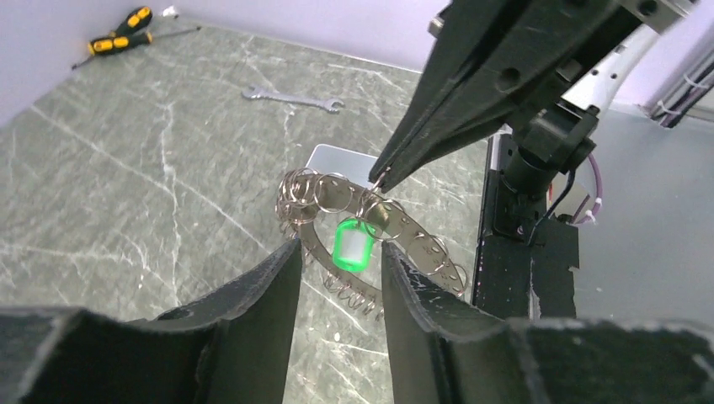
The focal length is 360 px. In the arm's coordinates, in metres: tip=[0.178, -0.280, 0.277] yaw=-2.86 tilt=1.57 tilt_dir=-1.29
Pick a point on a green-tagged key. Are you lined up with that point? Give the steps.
Green-tagged key: at (350, 252)
Going straight down, the gripper lands at: (334, 391)
Gap right in the picture: about 0.006 m
Gap up in the picture: about 0.028 m
Picture right, in the arm's axes = (cos(yaw), sin(yaw)) = (cos(-2.86), sin(-2.86)) = (-0.961, -0.278)
Picture up, in the arm's axes = (-sin(yaw), cos(yaw)) = (0.278, -0.961)
Move = gap right * picture right + gap up * picture up = 0.006 * (-0.961, -0.278) + 0.028 * (0.278, -0.961) = (0.002, -0.029) m
Target = tip + move = (0.178, -0.280) + (0.002, -0.029) = (0.180, -0.309) m
Distance to move = sqrt(0.002^2 + (-0.029)^2) = 0.029 m
Lined up (within 0.02 m)? 0.029 >= 0.02, so no
